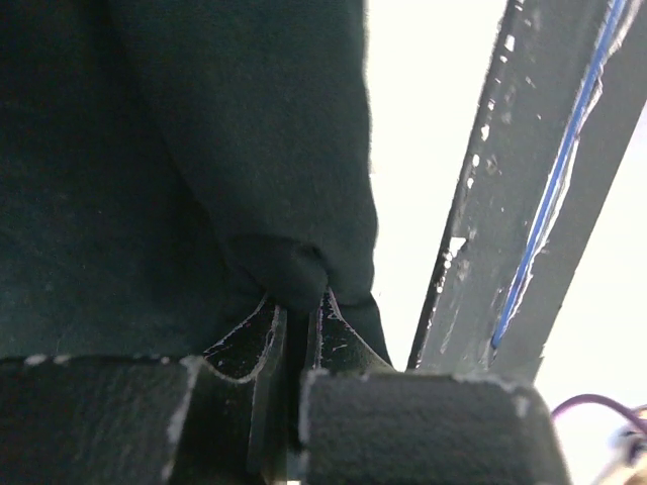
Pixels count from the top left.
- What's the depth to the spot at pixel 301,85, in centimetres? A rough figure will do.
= 12
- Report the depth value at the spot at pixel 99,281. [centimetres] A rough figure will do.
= 13
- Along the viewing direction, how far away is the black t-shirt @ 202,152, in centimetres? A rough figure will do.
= 12
